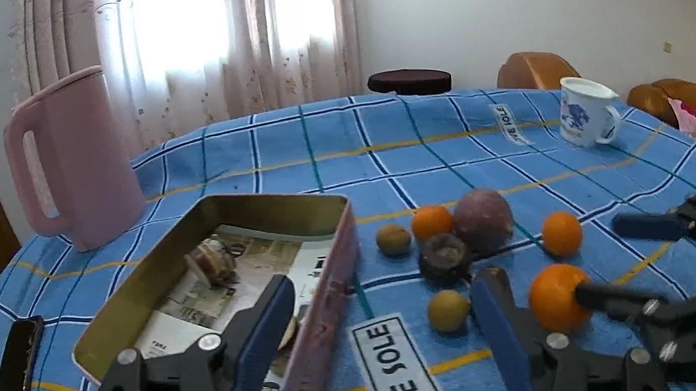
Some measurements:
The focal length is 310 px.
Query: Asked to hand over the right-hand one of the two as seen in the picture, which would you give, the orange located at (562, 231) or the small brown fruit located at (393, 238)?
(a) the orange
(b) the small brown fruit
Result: a
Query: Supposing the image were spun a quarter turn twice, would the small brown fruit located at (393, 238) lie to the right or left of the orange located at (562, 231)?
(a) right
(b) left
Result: a
